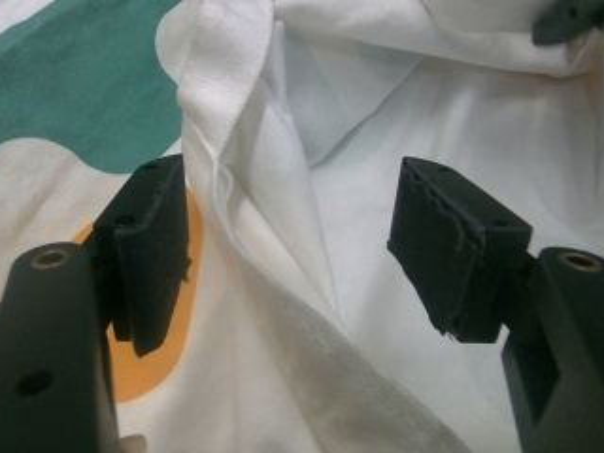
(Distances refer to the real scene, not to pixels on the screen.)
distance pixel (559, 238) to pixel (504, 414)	9 centimetres
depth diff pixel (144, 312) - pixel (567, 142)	-17 centimetres
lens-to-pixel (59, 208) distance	16 centimetres
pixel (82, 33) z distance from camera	17 centimetres
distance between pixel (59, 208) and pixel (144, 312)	11 centimetres
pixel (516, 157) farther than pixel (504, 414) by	6 centimetres
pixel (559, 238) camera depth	22 centimetres
